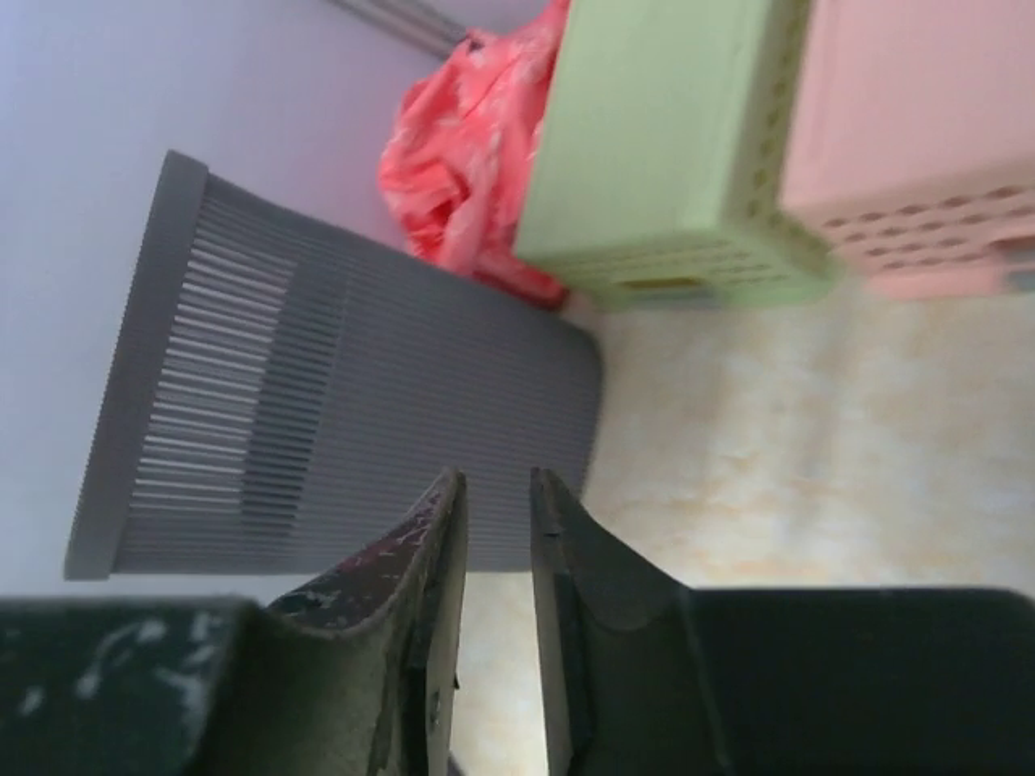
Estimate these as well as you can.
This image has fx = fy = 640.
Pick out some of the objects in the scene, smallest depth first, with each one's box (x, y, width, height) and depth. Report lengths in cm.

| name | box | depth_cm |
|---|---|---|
| pink plastic basket | [779, 0, 256, 299] | 21.0 |
| green plastic basket | [516, 0, 320, 309] | 32.5 |
| gray ribbed trash bin | [66, 152, 536, 427] | 34.4 |
| red plastic bag | [378, 0, 191, 309] | 61.7 |

